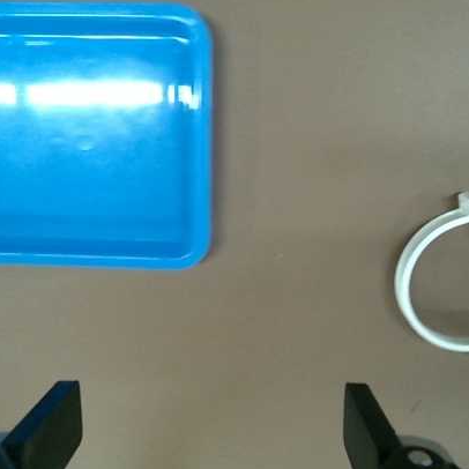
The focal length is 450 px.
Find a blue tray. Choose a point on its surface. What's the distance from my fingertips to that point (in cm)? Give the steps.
Where the fingertips would meet: pixel (212, 407), depth ≈ 16.4 cm
Blue tray: pixel (50, 123), depth ≈ 47.3 cm
Ahead = object depth − fingertip depth = 47.3 − 16.4 = 30.9 cm
Right of the fingertips ≈ -19.2 cm
Down from the fingertips ≈ -18.5 cm
Straight-line distance = √(ahead² + right² + down²) = √(30.9² + (-19.2)² + (-18.5)²) = 40.8 cm
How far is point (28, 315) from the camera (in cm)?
53.3
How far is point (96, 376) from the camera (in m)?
0.552
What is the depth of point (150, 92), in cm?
46.2
